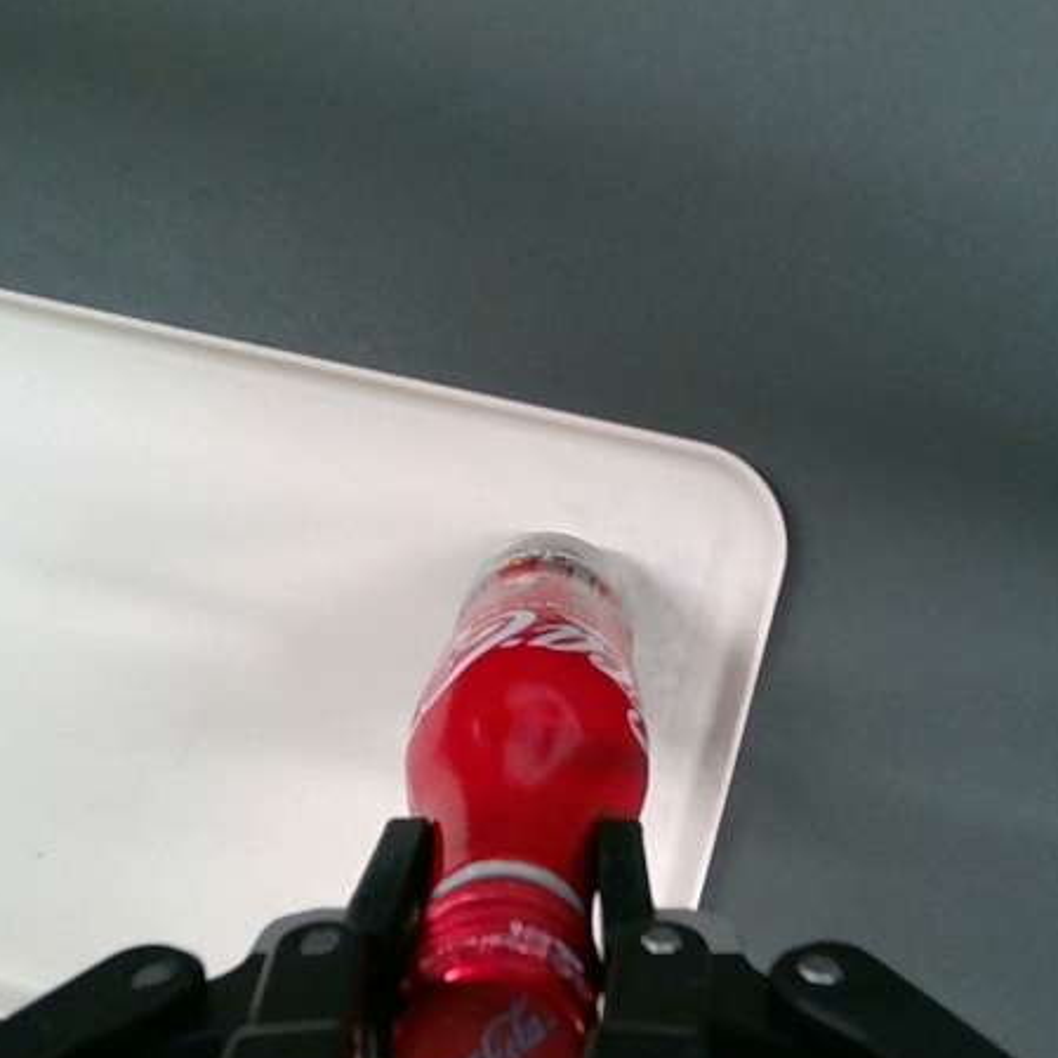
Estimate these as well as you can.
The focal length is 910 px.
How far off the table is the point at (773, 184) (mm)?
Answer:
0
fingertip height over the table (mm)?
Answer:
165
